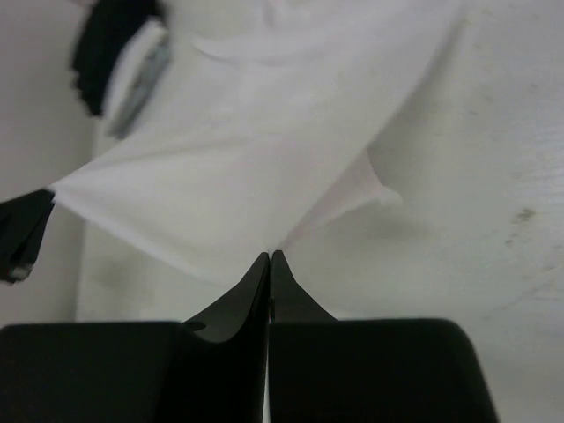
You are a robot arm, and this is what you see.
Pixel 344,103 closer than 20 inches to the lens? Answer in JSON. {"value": true}
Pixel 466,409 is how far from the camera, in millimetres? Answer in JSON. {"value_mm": 29}
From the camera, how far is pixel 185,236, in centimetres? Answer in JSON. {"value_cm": 31.6}
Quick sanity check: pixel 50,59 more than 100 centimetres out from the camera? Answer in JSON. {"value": false}
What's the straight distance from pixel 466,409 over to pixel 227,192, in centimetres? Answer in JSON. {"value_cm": 31.1}
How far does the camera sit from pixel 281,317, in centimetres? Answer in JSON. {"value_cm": 8.0}
